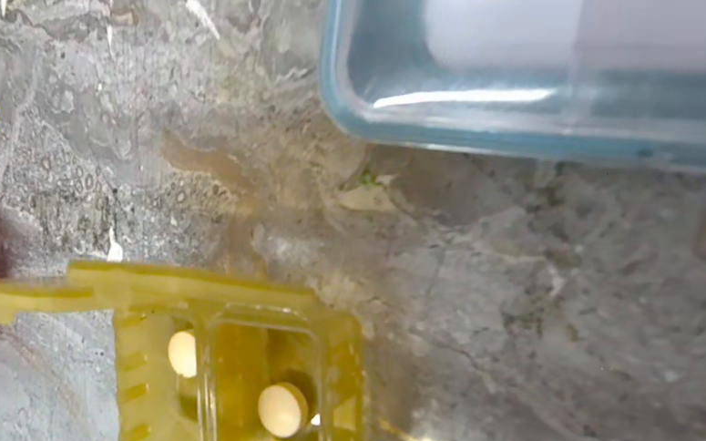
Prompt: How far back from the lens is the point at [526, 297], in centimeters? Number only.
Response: 12.6

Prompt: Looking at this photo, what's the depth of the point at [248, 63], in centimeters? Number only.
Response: 14.7

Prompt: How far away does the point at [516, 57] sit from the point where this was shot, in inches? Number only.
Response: 4.1

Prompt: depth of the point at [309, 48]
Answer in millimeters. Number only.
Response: 141

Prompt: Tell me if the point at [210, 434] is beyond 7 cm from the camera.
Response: yes

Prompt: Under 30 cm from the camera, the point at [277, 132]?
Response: yes

